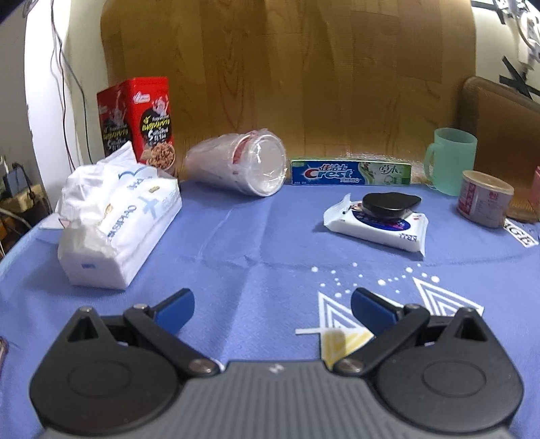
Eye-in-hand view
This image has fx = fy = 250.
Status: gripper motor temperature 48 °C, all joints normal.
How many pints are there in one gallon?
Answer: Eight pints
From the camera's viewpoint, is the white tissue pack located at (118, 216) closer in than the red snack box located at (138, 122)?
Answer: yes
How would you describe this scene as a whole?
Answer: Several household items and packages sit on a surface covered with a blue cloth that has pale star shapes on it. A brown panel stands behind them, and two dark gripper fingers reach in from the bottom of the view.
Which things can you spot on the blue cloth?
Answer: There is a red box, a white package, a clear cylindrical container, a small thin box, a dark round object on a white packet, a green mug and a small round brownish item.
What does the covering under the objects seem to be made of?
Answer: It seems to be made of fabric.
how far between the white tissue pack located at (118, 216) and the point located at (486, 198)
Answer: roughly 0.407 meters
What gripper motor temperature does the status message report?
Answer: It reports a gripper motor temperature of 48 °C.
